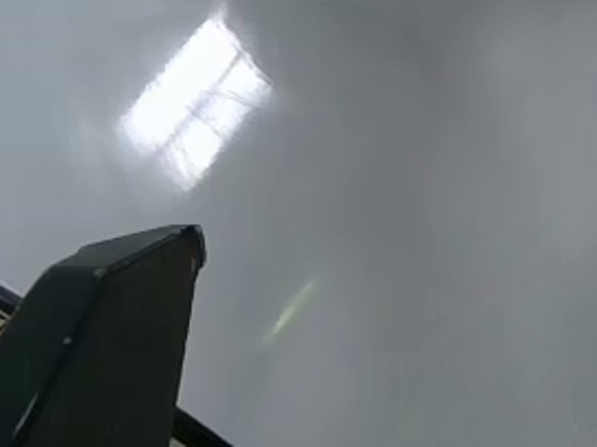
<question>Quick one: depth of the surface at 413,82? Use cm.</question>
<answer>Looks like 20.6 cm.</answer>
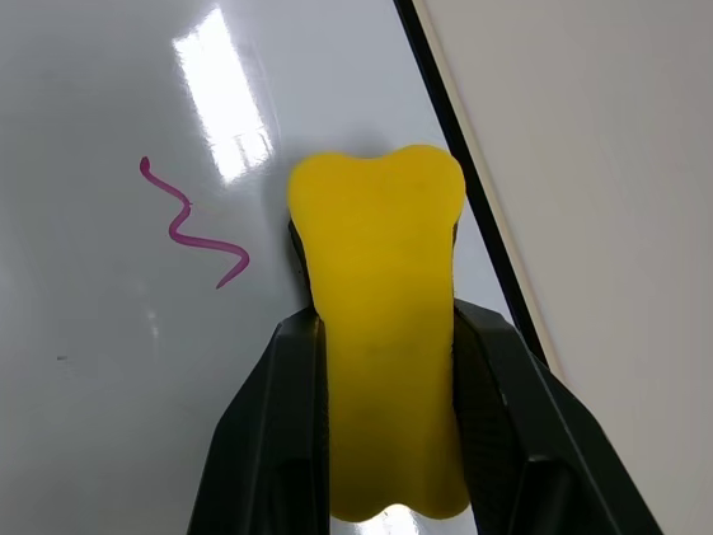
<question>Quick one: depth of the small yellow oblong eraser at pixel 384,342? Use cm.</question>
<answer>Looks like 8.8 cm.</answer>
